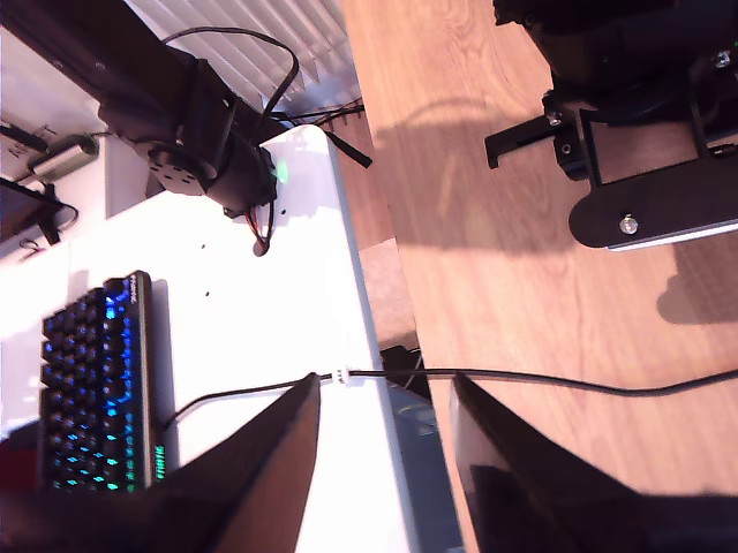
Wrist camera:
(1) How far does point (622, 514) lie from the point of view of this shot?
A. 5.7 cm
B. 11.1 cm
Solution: A
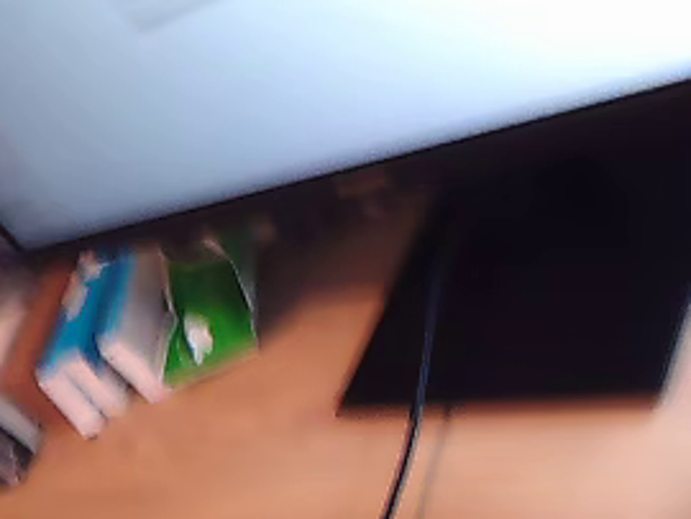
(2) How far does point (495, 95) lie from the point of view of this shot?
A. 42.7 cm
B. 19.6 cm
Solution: A
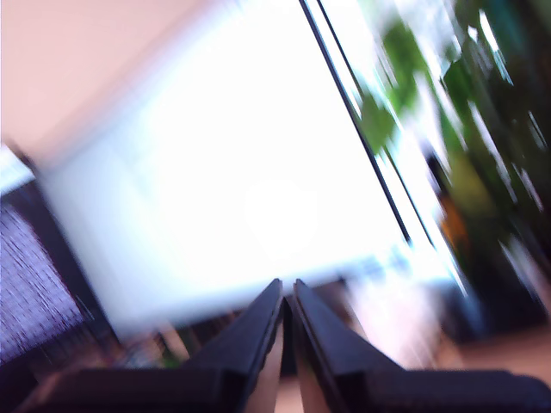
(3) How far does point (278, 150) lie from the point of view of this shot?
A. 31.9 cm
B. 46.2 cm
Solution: B
